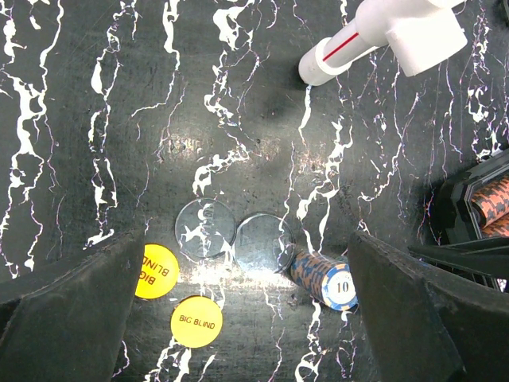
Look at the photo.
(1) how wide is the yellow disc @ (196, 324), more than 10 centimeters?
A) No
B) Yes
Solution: A
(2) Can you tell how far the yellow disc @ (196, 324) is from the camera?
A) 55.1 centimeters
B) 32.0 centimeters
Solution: B
